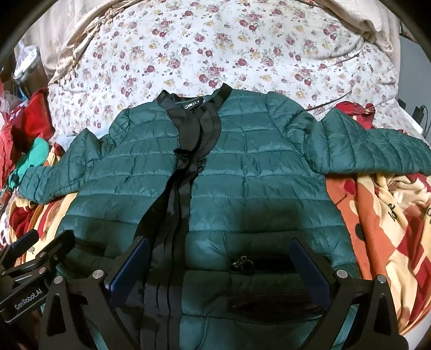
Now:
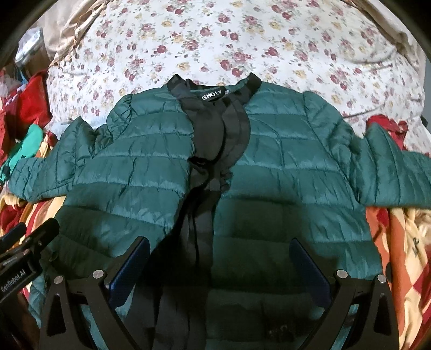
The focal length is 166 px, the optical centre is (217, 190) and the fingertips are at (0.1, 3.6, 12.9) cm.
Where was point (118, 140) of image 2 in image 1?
[121, 145]
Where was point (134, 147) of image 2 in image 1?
[134, 149]
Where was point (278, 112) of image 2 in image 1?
[244, 112]
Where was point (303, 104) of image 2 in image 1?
[265, 102]
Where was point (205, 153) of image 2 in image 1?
[187, 147]
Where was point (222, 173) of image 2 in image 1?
[199, 159]
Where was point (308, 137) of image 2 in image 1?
[267, 128]
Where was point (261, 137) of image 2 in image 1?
[229, 132]
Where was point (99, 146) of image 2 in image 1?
[105, 150]
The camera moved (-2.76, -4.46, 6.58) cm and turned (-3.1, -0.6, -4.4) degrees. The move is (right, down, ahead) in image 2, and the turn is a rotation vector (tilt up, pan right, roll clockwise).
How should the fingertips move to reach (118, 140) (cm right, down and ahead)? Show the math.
Same point in image 1: (121, 145)
Lens distortion: too large to triangulate
Depth by eye ≈ 24.8 cm
Right of the camera ≈ -17.4 cm
Down from the camera ≈ -8.9 cm
From the fingertips = (right, down, depth) - fingertips = (-17.4, -8.9, 24.8) - (0.1, 3.6, 12.9) = (-17.5, -12.5, 11.9) cm
Between the fingers? no
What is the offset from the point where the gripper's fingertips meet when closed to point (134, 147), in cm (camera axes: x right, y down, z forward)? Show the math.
Same point in image 1: (134, 149)
Lens distortion: too large to triangulate
Depth by eye ≈ 23.3 cm
Right of the camera ≈ -13.0 cm
Down from the camera ≈ -6.9 cm
From the fingertips = (right, down, depth) - fingertips = (-13.0, -6.9, 23.3) - (0.1, 3.6, 12.9) = (-13.1, -10.5, 10.4) cm
Between the fingers? no
